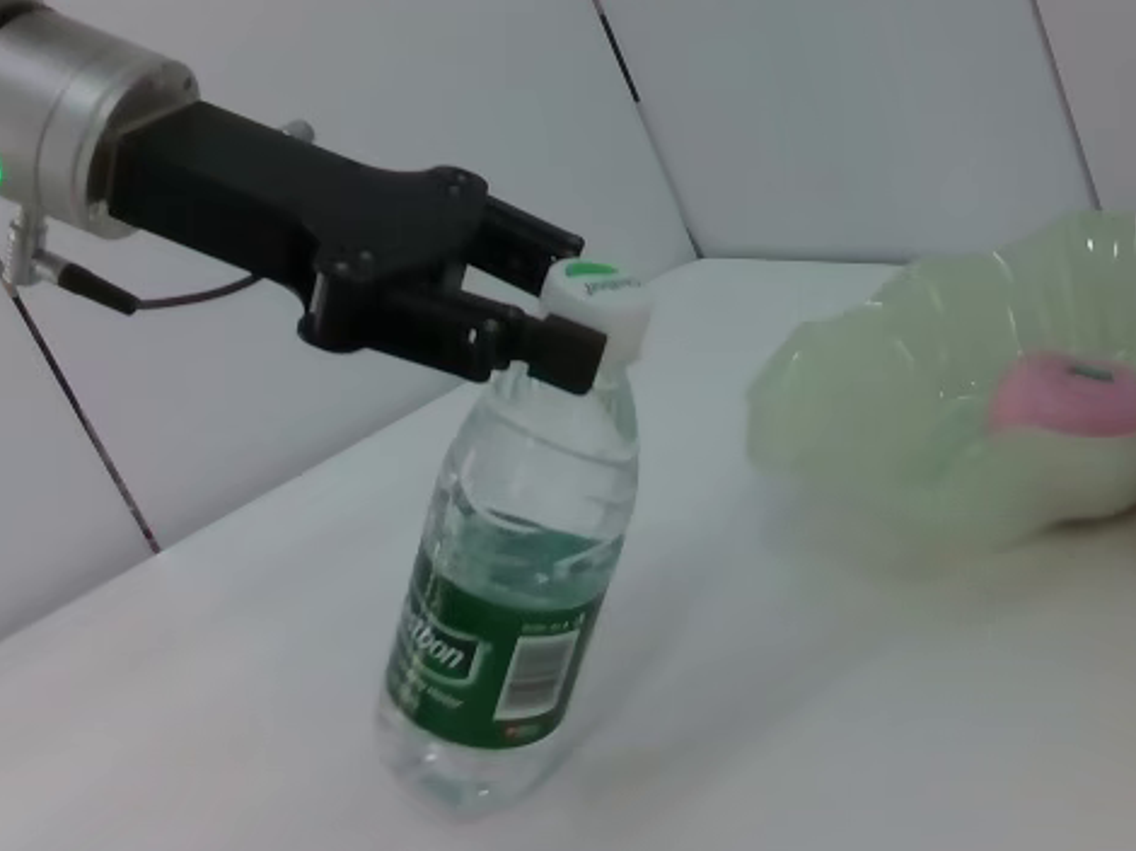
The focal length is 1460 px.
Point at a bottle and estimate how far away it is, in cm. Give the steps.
Position in the image: (537, 482)
Edges: (431, 510), (614, 565)
Size in the image = √((614 - 431)² + (565 - 510)²) = 191 px
Actual size ≈ 5.6 cm
Distance from the camera = focal length · actual size / size in the image = 1460 · 5.6 / 191 = 42.8 cm
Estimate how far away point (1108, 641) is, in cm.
43.9
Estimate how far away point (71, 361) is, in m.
0.833
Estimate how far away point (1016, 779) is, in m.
0.395
